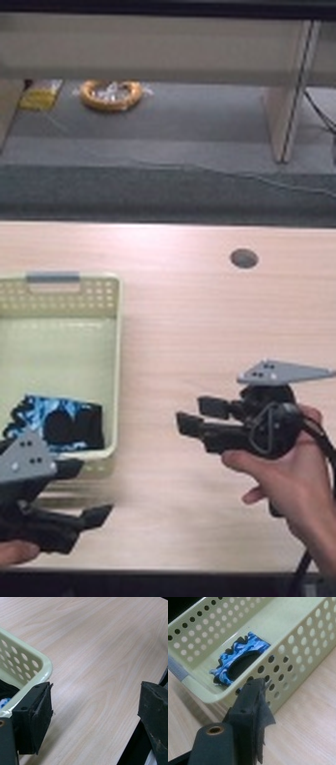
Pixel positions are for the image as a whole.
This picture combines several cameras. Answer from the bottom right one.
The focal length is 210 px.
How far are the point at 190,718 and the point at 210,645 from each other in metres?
0.135

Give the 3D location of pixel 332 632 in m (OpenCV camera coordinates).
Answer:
(0.100, -0.061, 0.249)

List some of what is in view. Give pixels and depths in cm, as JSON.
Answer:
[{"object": "basket", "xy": [321, 617], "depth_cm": 22.5}]

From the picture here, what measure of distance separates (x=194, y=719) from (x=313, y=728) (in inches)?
6.78

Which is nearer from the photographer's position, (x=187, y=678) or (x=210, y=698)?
(x=210, y=698)

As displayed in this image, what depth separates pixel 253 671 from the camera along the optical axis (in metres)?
0.198

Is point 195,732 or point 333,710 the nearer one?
point 333,710

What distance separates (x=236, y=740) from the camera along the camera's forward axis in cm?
7.3

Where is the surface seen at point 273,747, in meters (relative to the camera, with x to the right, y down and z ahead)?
(0.024, 0.072, 0.227)

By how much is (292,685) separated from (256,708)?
0.172m

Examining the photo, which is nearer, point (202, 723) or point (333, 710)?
point (333, 710)

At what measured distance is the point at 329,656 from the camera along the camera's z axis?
26.5cm

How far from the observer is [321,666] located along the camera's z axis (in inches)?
10.28

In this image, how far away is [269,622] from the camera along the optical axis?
373 millimetres

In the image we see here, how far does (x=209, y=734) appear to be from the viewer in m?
0.068

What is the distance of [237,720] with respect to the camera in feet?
0.239

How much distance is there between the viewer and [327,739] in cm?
20.3

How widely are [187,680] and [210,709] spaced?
0.305 feet
